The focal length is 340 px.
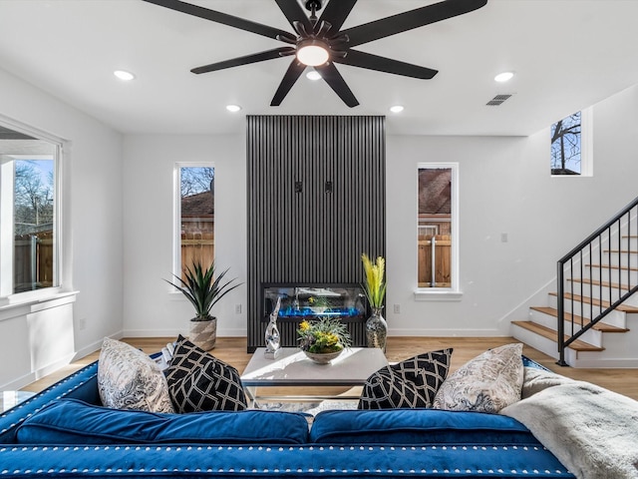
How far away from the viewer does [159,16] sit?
6.56ft

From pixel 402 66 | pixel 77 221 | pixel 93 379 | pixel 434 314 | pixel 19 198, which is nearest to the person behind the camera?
pixel 93 379

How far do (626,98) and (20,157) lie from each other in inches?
261

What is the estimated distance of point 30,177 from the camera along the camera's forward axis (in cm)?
307

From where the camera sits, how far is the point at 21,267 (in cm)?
297

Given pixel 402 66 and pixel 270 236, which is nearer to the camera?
pixel 402 66

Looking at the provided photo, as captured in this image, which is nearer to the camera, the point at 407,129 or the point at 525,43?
the point at 525,43

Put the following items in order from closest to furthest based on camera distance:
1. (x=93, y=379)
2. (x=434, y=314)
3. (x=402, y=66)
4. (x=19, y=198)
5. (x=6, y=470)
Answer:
(x=6, y=470) → (x=93, y=379) → (x=402, y=66) → (x=19, y=198) → (x=434, y=314)

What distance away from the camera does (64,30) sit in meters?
2.13

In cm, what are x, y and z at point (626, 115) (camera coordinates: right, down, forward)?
(381, -154, 416)

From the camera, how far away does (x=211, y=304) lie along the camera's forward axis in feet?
12.9

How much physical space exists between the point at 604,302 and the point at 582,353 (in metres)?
0.85

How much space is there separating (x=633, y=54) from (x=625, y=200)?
2.52m

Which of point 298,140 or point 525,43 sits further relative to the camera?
point 298,140

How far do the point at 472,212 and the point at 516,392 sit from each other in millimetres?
3539

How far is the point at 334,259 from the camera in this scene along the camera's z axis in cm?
377

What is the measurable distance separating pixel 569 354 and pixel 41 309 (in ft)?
16.3

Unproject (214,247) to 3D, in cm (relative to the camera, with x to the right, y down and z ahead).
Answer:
(-133, 11, 429)

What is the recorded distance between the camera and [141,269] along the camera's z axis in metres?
4.28

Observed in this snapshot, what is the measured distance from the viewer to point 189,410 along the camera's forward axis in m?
1.22

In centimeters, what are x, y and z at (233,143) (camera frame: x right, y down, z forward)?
(-109, -123, 430)

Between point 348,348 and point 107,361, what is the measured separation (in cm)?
176

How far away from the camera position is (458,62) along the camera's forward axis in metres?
2.52
